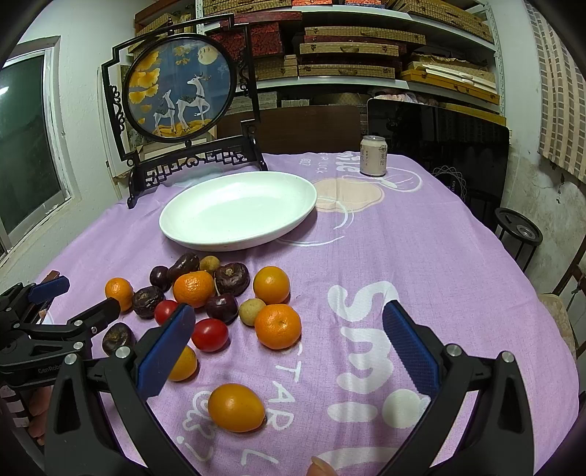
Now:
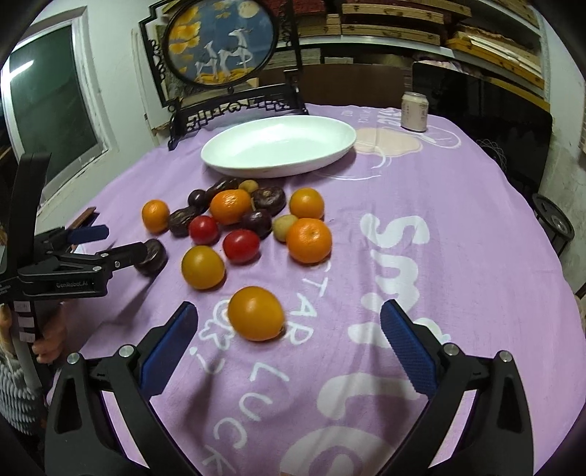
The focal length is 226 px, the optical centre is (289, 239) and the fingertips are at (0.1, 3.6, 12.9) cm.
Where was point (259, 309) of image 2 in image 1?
[238, 406]
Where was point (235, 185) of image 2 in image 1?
[196, 264]
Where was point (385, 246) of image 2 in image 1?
[355, 320]
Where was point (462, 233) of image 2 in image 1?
[432, 290]
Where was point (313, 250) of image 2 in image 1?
[283, 338]
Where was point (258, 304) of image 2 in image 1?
[237, 401]
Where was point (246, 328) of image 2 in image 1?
[229, 425]
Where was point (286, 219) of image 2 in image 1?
[253, 304]
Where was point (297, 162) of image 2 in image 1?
[258, 235]
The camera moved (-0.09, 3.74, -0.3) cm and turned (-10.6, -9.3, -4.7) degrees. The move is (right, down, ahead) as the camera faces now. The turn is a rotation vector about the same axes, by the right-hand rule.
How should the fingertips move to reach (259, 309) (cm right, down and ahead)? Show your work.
Match in image 1: (238, 406)
Lens distortion: too large to triangulate
Estimated depth ≈ 13.0 cm
Right of the camera ≈ -1.8 cm
Down from the camera ≈ 4.2 cm
Offset = (right, down, depth) − fingertips = (-1.8, 4.2, 13.0) − (0.1, 3.6, 12.9) = (-1.9, 0.6, 0.1) cm
Between the fingers? yes
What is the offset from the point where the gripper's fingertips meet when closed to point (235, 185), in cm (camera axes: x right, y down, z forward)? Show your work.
Match in image 1: (196, 264)
Lens distortion: too large to triangulate
Estimated depth ≈ 25.2 cm
Right of the camera ≈ -6.3 cm
Down from the camera ≈ -6.2 cm
Offset = (right, down, depth) − fingertips = (-6.3, -6.2, 25.2) − (0.1, 3.6, 12.9) = (-6.4, -9.8, 12.3) cm
Between the fingers? no
